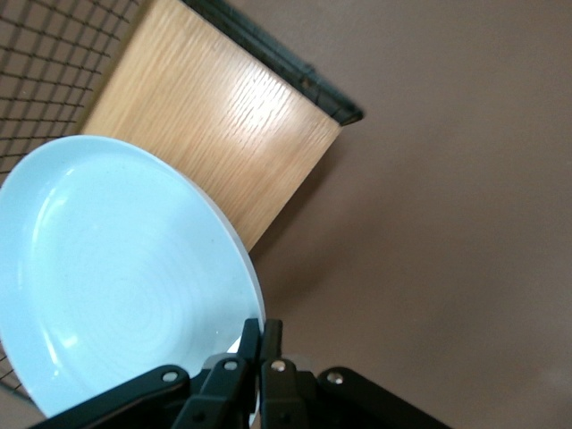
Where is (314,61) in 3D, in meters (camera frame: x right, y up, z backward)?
(0.028, 0.165, -0.368)

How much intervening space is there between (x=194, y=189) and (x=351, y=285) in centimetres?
31.4

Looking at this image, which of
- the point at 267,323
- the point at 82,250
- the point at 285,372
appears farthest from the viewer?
the point at 82,250

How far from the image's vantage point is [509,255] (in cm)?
40.3

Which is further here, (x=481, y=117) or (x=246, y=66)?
(x=481, y=117)

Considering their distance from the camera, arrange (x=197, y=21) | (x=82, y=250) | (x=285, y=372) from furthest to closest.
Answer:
(x=197, y=21)
(x=82, y=250)
(x=285, y=372)

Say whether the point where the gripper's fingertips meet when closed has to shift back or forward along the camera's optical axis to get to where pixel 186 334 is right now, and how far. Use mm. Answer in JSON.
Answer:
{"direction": "forward", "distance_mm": 21}

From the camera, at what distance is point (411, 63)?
362mm

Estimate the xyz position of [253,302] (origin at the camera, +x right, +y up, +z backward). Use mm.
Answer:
(-16, -41, -163)

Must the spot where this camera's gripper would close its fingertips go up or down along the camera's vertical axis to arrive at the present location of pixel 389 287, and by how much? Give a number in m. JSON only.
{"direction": "down", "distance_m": 0.028}

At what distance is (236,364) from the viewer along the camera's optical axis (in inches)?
4.66

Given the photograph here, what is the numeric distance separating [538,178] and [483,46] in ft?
0.51

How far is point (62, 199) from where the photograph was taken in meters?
0.19

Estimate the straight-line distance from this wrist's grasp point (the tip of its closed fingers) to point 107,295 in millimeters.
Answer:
99

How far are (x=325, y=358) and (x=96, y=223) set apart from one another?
1.171ft

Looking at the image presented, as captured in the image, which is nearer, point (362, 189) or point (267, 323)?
point (267, 323)

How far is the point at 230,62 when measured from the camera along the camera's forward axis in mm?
224

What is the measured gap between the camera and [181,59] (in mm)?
226

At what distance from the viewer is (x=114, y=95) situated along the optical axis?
0.23m

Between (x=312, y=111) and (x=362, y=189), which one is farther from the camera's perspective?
(x=362, y=189)

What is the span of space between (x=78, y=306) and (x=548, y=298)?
0.49m

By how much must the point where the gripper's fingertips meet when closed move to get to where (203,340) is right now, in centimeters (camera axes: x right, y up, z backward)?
(-3.4, -0.5, -1.7)

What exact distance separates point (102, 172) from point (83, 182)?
0.56 inches

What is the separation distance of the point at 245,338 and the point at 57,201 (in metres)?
0.13

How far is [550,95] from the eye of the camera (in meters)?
0.36

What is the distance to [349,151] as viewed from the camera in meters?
0.39

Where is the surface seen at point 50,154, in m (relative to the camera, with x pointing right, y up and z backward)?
(-0.116, 0.030, -0.167)
